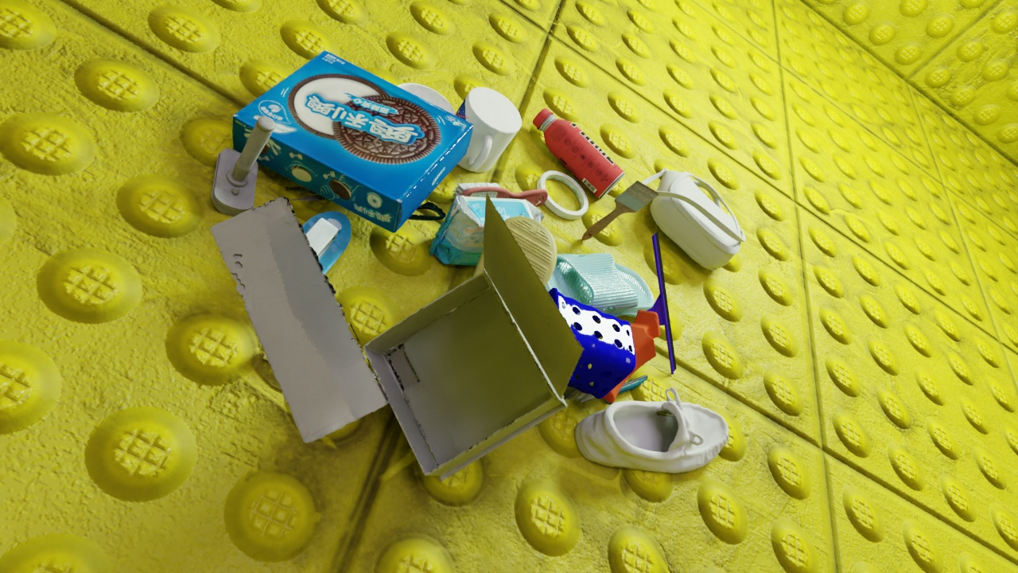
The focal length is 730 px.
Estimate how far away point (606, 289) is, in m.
1.000
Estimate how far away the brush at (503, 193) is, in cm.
109.0
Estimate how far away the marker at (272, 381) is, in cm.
77.6
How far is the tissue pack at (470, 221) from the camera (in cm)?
98.1
